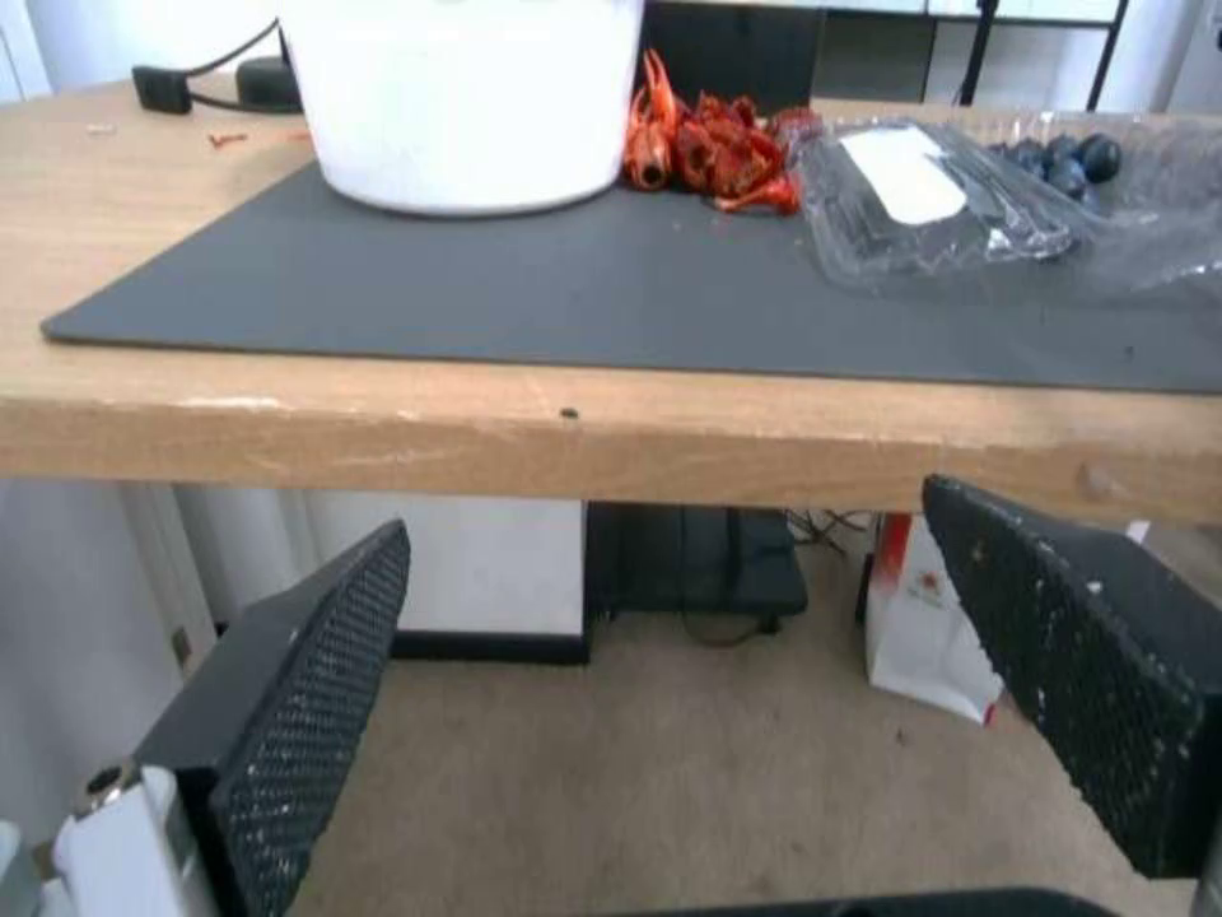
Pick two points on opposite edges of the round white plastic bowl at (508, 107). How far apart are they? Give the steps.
True size ≈ 18.0 cm
Edge pixels: (304, 107), (626, 107)
Size in the image = 626 - 304 = 322 px
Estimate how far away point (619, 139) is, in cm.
38.0
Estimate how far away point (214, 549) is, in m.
1.046
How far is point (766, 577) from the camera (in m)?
1.240
